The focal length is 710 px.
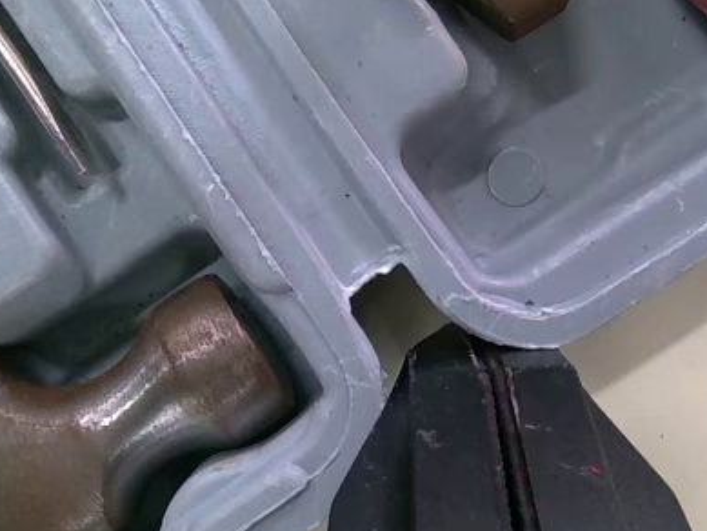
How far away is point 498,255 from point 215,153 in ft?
0.12

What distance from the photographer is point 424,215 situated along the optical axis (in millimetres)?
83

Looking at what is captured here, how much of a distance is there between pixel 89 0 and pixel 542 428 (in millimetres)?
70

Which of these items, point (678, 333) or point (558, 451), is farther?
point (678, 333)

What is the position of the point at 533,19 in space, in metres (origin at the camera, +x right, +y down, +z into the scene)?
(0.021, -0.029, 0.084)

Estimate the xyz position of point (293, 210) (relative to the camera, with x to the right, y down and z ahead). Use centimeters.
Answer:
(-0.7, -0.6, 8.3)

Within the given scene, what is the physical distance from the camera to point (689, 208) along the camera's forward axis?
8.0 cm

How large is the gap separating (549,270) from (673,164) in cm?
2.1

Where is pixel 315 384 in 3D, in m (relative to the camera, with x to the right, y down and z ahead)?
(-0.004, 0.014, 0.082)

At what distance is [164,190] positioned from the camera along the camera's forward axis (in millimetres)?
88

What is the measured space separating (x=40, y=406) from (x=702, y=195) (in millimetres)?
82

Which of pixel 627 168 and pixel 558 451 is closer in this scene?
pixel 558 451

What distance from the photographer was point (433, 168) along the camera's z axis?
9.2cm

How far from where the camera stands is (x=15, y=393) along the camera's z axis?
8.8cm

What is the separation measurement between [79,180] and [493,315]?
0.172 feet

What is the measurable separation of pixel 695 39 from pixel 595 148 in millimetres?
20

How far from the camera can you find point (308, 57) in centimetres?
8.5

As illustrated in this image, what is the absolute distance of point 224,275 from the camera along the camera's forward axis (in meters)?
0.09

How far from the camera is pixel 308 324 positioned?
3.19 inches

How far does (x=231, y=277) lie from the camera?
0.09m
